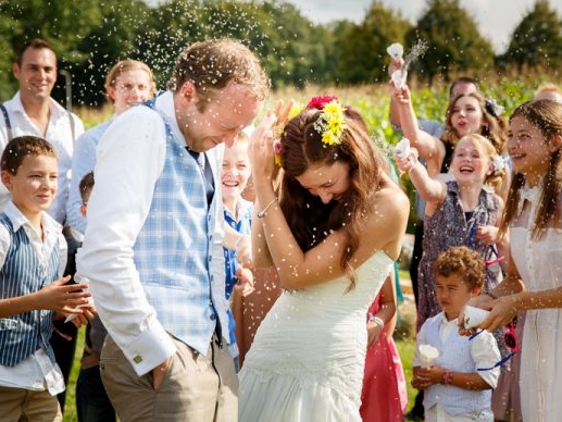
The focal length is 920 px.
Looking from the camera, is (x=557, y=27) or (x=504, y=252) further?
(x=557, y=27)

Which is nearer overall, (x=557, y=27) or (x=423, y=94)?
(x=423, y=94)

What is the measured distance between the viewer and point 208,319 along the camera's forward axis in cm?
319

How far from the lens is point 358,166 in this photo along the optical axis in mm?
3703

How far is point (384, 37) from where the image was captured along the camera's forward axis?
110 feet

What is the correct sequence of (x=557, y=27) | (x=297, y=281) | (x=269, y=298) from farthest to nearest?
(x=557, y=27) > (x=269, y=298) > (x=297, y=281)

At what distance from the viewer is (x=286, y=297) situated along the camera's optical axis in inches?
155

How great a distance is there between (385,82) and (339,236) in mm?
18425

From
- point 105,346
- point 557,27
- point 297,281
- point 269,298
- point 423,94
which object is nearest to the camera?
point 105,346

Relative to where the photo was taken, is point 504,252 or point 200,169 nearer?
point 200,169

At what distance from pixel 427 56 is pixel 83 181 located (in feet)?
57.0

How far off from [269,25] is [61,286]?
779 centimetres

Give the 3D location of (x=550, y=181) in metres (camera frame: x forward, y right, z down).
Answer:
(4.21, 1.24, -0.14)

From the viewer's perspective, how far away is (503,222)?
449cm

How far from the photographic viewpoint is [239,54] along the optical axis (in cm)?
323

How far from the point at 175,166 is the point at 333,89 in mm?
17217

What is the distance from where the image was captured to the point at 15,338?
4.15m

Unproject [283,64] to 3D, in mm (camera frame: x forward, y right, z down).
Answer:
(14365, 34, -2294)

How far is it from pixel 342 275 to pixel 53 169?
5.42 ft

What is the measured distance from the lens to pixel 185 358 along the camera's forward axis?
3056mm

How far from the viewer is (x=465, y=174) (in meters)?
5.63

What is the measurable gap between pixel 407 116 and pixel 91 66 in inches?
439

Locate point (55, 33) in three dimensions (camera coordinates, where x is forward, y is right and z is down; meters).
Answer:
(13.95, -3.42, -2.70)
